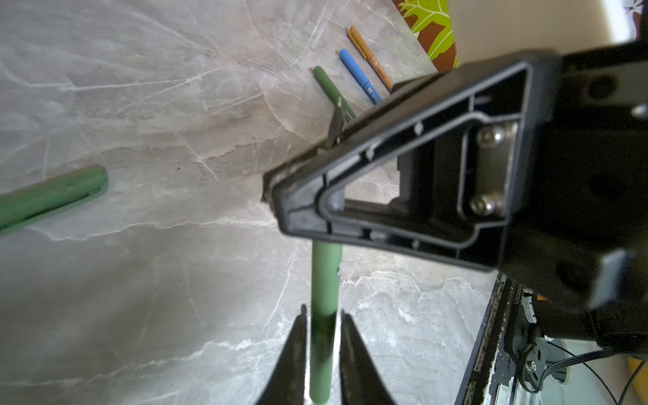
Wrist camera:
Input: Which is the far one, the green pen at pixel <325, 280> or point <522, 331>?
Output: Point <522, 331> is further away.
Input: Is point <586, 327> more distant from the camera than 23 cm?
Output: yes
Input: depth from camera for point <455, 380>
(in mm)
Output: Depth: 250 mm.
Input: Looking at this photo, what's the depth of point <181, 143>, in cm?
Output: The depth is 19.0 cm.
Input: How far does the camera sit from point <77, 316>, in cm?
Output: Depth: 13.0 cm.
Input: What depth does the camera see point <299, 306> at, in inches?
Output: Around 7.6 in.
